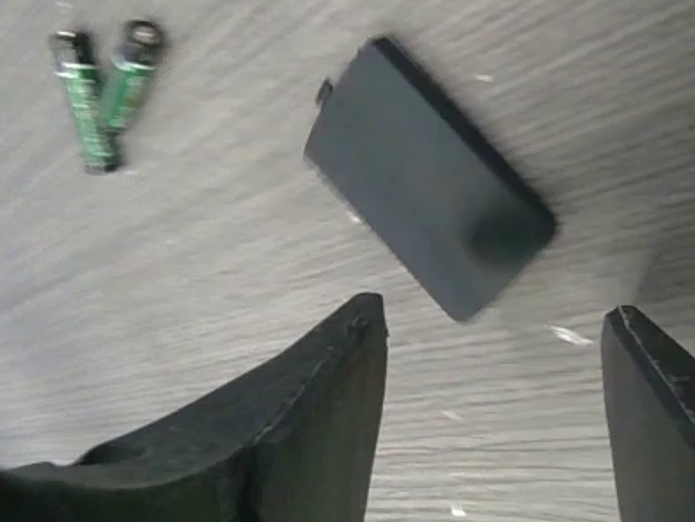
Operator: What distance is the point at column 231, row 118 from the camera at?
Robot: approximately 21.4 centimeters
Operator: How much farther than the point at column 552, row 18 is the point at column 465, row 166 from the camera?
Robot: approximately 2.2 centimeters
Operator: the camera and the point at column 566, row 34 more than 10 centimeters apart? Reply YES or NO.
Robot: YES
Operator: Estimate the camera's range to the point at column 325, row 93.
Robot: approximately 18.5 centimeters
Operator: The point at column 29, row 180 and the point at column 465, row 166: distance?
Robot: approximately 21.4 centimeters
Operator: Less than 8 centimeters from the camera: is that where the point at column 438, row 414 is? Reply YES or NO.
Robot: NO
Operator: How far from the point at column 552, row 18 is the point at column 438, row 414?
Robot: approximately 10.9 centimeters
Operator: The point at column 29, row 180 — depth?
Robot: approximately 31.7 centimeters
